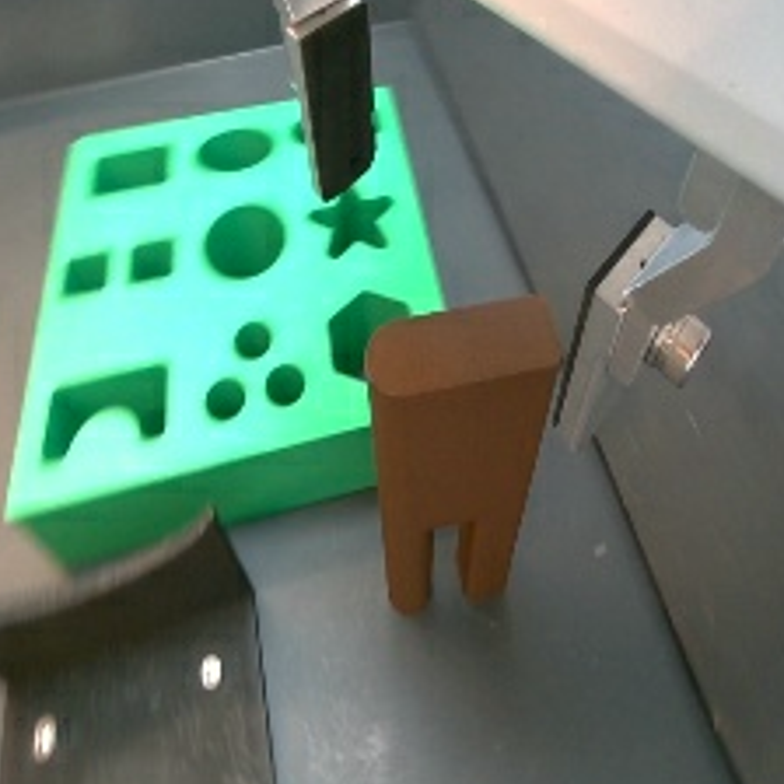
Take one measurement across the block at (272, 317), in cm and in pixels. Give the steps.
Physical size ≈ 23.0 cm
Edge pixels: (33, 359), (440, 288)
Size in pixels = √((440 − 33)² + (359 − 288)²) = 413 px
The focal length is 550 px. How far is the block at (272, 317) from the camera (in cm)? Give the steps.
Depth = focal length × physical size / size in pixels = 550 × 23.0 / 413 = 30.6 cm
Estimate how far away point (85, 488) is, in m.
0.26
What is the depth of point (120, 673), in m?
0.27
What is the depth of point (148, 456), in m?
0.27
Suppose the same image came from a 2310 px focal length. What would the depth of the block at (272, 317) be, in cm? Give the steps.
Depth = focal length × physical size / size in pixels = 2310 × 23.0 / 413 = 128.6 cm
